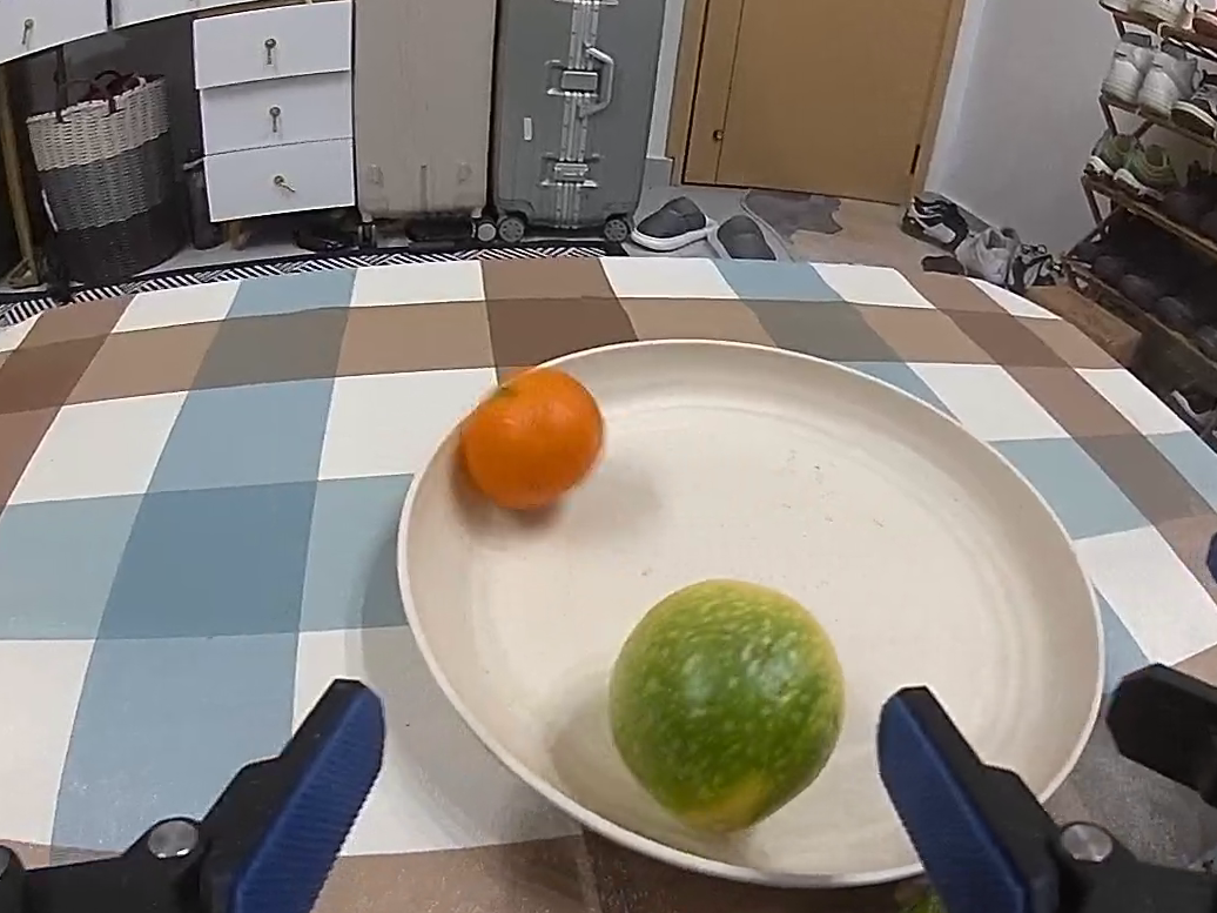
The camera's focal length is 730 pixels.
Should someone behind the camera, looking the same way, grab the plate at 802,476 with their left or right hand if they want to reach across their body?
=> left
Would swinging the camera right bring the plate at 802,476 closer to the middle of the image?
=> yes
